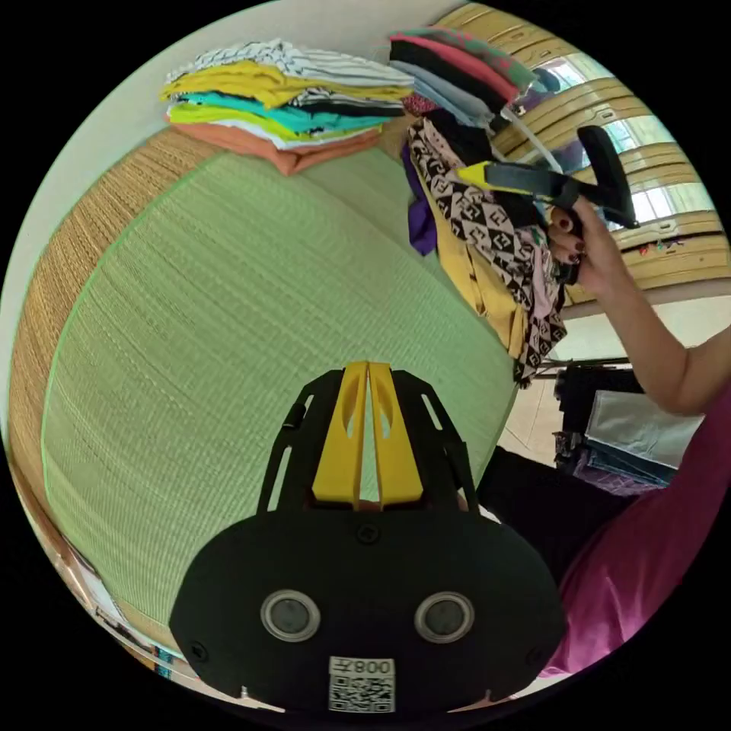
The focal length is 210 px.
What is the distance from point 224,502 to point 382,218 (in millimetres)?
371

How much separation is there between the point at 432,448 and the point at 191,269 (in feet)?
0.806

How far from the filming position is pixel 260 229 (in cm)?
17.5

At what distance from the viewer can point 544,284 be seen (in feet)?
0.807

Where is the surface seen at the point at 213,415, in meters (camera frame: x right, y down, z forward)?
(-0.143, 0.039, 0.164)

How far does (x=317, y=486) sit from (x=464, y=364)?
0.848 ft

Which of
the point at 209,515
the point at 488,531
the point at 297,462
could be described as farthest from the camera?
the point at 209,515

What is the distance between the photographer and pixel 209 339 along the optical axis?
0.540ft

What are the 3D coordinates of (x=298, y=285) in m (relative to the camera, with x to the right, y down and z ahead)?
(-0.068, -0.084, 0.193)

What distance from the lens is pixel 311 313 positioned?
0.199 m

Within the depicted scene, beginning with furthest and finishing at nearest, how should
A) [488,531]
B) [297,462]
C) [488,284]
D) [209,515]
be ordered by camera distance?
1. [488,284]
2. [209,515]
3. [297,462]
4. [488,531]

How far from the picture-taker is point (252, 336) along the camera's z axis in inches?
7.13

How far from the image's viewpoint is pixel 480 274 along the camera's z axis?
0.259m

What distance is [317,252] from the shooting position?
0.655ft

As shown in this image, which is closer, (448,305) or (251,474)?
(251,474)

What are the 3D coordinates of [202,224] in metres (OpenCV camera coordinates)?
(-0.174, -0.155, 0.149)

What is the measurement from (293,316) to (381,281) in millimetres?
104

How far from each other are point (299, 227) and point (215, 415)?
0.685 feet

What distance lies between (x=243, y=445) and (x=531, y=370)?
0.424m

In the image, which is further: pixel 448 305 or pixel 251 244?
pixel 448 305

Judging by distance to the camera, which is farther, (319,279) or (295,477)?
(319,279)

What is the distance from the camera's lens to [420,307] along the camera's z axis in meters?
0.248

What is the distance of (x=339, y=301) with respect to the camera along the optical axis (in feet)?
0.680
